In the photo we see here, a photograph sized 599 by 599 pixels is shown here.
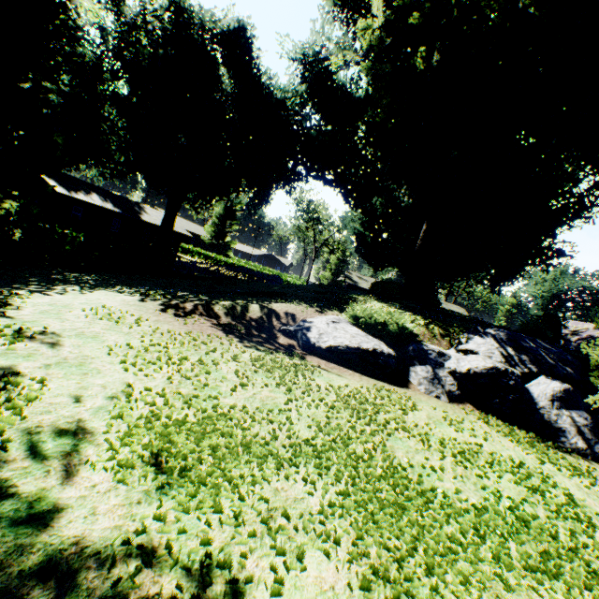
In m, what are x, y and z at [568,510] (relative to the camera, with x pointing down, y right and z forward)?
(3.79, 4.83, 5.38)

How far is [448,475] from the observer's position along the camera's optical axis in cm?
532

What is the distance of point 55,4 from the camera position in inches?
617

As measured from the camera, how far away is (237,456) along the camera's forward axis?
152 inches

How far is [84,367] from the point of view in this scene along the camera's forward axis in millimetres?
4922

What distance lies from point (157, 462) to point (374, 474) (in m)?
3.08

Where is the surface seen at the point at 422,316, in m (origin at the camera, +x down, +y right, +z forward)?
(0.84, 5.97, 14.54)

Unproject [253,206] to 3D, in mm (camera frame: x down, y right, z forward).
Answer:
(-14371, -7149, 46219)

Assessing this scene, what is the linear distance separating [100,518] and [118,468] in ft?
1.88

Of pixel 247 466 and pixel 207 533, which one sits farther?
pixel 247 466

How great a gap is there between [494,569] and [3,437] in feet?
18.4

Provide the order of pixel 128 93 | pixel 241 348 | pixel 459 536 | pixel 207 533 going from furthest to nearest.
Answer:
pixel 128 93
pixel 241 348
pixel 459 536
pixel 207 533

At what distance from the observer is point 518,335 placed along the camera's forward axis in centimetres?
1246

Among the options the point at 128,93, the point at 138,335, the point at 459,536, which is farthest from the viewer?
the point at 128,93

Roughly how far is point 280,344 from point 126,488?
7498 mm

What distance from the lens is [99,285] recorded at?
40.1 feet

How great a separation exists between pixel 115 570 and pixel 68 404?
2.40 metres

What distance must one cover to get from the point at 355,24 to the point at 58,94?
77.1 feet

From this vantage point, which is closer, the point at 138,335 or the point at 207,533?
the point at 207,533

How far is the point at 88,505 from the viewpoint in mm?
2668

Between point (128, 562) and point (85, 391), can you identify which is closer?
point (128, 562)

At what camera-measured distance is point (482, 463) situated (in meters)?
6.27

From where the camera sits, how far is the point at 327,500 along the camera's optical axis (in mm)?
3686
